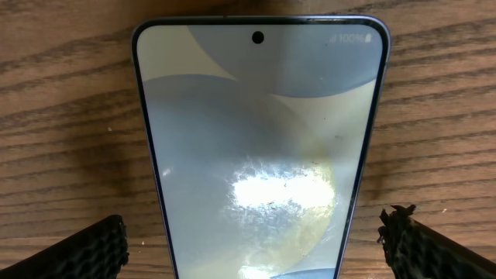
fingertip-to-phone near (x=260, y=156) displacement:
Right: 5 mm, up: 28 mm and forward: 6 mm.
